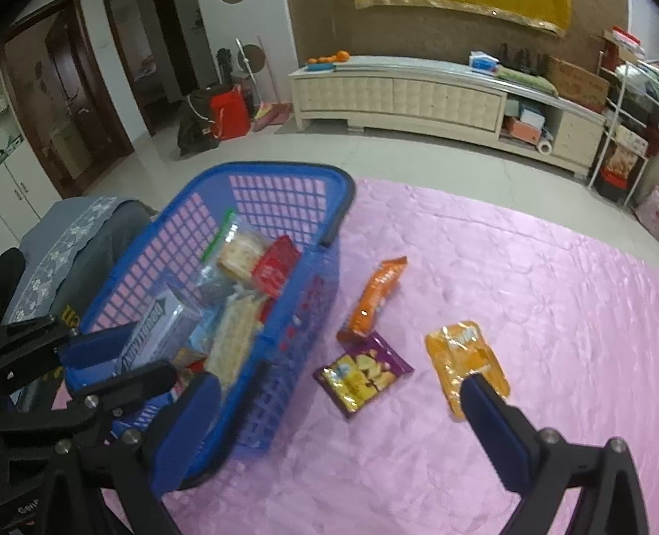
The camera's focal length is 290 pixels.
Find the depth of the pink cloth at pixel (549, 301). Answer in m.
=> 0.26 m
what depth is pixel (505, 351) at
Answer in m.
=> 0.24 m
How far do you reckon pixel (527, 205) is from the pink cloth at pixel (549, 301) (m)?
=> 0.97 m
